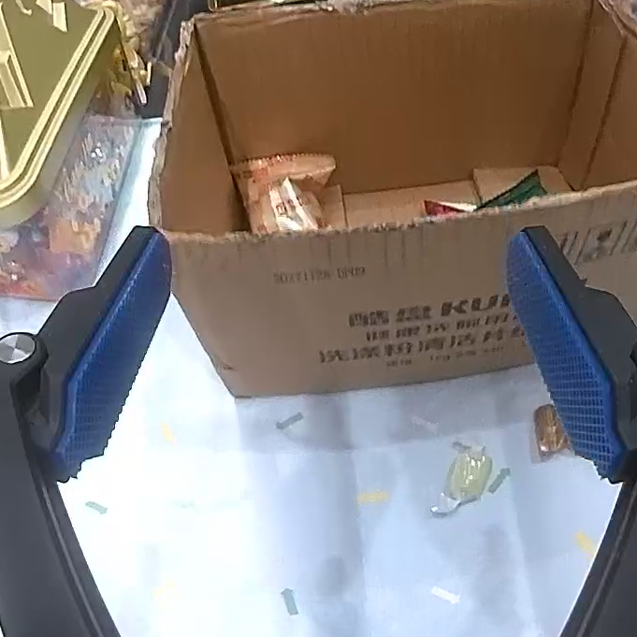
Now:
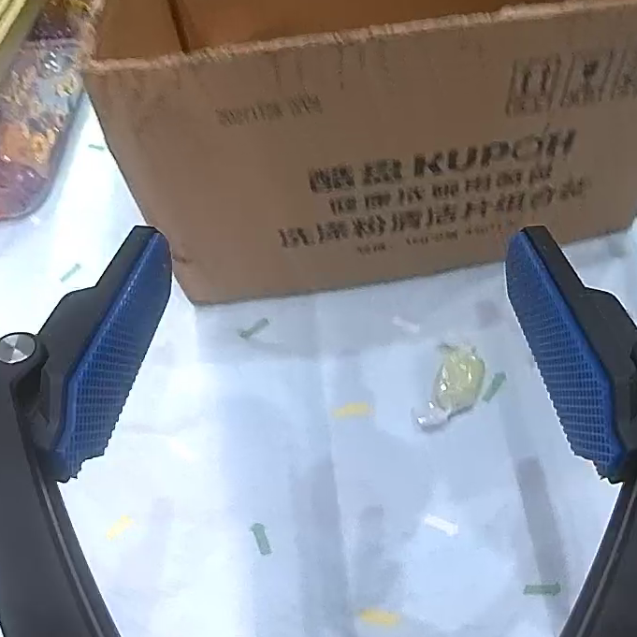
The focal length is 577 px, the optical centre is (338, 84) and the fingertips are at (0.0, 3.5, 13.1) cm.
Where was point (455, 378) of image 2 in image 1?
[465, 473]
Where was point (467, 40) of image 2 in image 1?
[496, 224]
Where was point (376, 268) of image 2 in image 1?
[402, 375]
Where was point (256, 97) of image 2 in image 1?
[309, 265]
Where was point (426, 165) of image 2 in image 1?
[452, 308]
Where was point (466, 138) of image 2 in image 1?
[488, 290]
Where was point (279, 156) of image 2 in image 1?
[324, 303]
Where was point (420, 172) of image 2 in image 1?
[446, 313]
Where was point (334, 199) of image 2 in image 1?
[369, 332]
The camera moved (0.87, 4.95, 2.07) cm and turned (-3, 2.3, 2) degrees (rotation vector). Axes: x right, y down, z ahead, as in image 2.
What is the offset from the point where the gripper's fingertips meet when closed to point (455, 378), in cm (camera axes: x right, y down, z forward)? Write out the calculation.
In image 1: (465, 473)
Lens distortion: too large to triangulate
Depth by eye ≈ 22.0 cm
Right of the camera ≈ 5.0 cm
Down from the camera ≈ 12.6 cm
From the fingertips = (right, down, depth) - fingertips = (5.0, 12.6, 22.0) - (0.0, 3.5, 13.1) = (5.0, 9.1, 8.9) cm
Is that point where the fingertips would close? no
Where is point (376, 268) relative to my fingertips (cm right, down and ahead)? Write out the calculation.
In image 1: (402, 375)
Lens distortion: too large to triangulate
Depth by eye ≈ 25.3 cm
Right of the camera ≈ 1.7 cm
Down from the camera ≈ 8.4 cm
From the fingertips = (right, down, depth) - fingertips = (1.7, 8.4, 25.3) - (0.0, 3.5, 13.1) = (1.7, 4.9, 12.2) cm
Is that point where the fingertips would close? no
